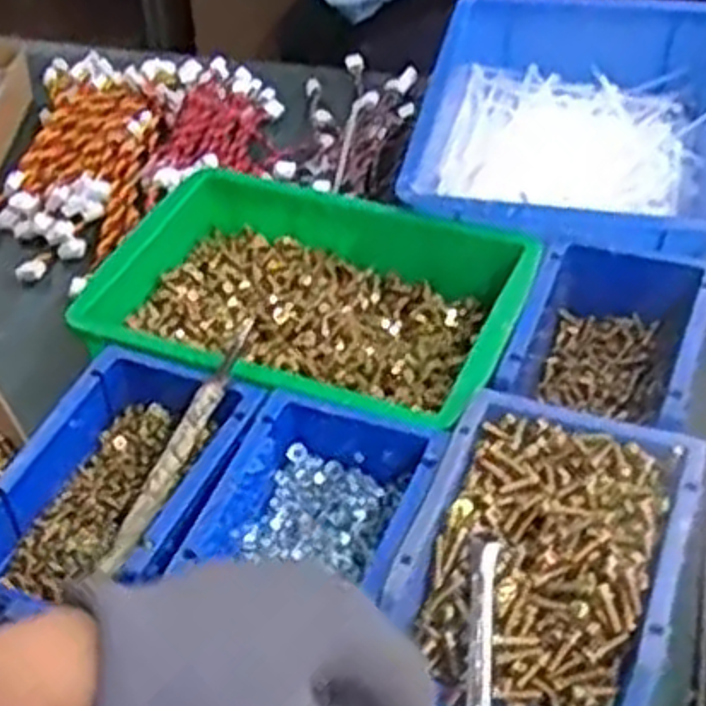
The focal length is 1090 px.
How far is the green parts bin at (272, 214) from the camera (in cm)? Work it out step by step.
Endpoints: (108, 256), (508, 343)
Actual size ≈ 25.4 cm
Apparent size = √((508 − 108)² + (343 − 256)²) = 409 px
Distance = focal length × actual size ÷ apparent size = 1090 × 25.4 ÷ 409 = 67.7 cm
